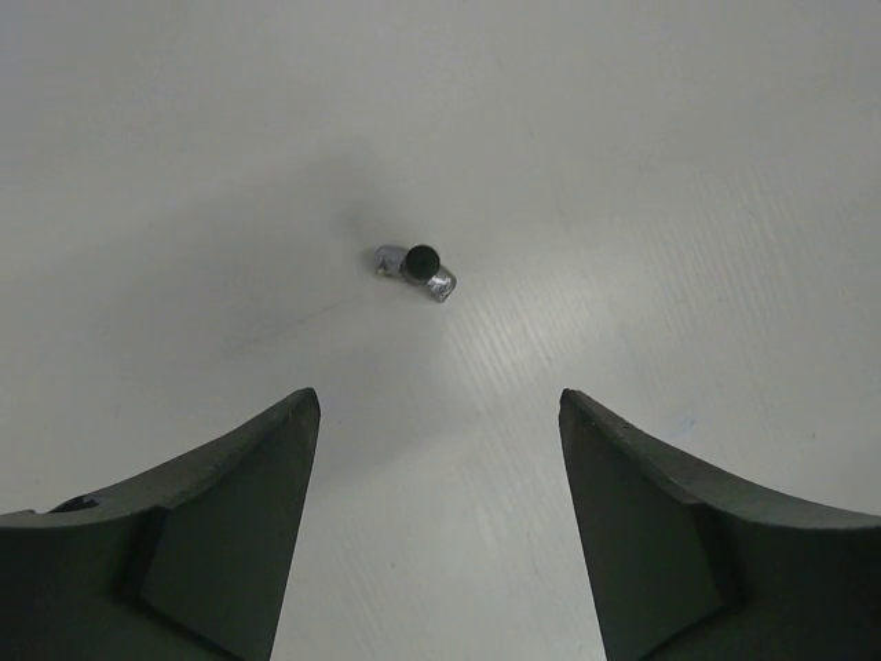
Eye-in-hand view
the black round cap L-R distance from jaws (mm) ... left: 7
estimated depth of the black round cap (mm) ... 231
